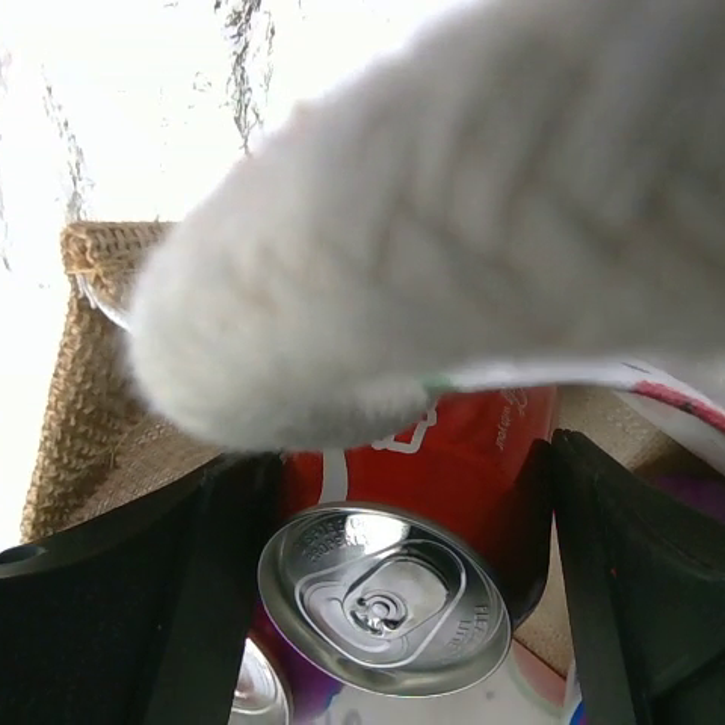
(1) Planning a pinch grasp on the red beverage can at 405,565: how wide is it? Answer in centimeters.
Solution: The physical width of the red beverage can at 405,565 comes out to 5.6 centimetres.
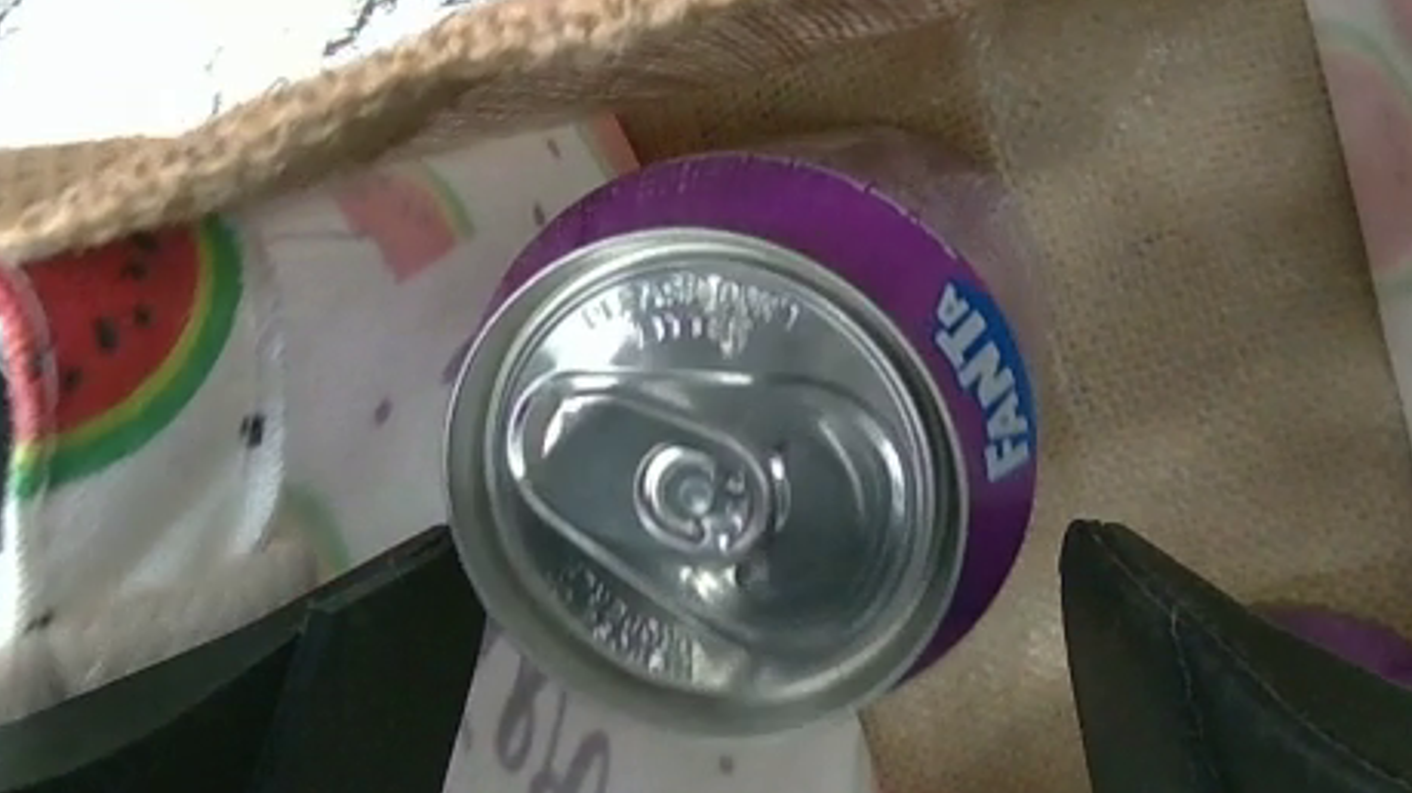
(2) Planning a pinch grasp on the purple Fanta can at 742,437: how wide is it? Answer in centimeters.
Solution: The physical width of the purple Fanta can at 742,437 comes out to 6.2 centimetres.
